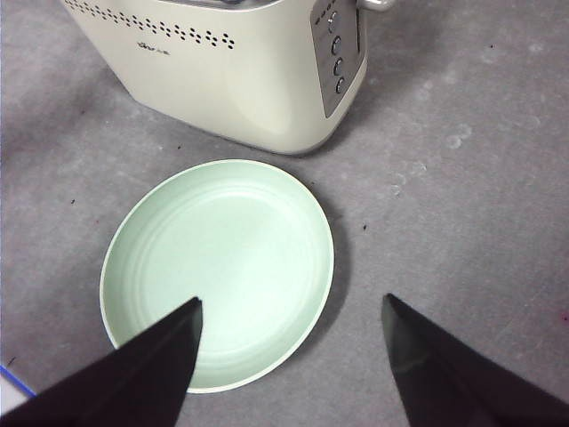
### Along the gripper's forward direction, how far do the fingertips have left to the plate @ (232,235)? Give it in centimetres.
23.1 centimetres

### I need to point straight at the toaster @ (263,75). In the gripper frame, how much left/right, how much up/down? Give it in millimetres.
Left 21 millimetres and up 59 millimetres

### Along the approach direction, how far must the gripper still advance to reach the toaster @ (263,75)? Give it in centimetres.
20.6 centimetres

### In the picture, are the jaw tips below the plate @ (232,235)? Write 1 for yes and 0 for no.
1

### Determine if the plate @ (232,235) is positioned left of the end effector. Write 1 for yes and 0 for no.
1

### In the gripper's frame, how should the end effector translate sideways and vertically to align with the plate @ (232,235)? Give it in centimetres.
Left 5.5 centimetres and down 8.1 centimetres

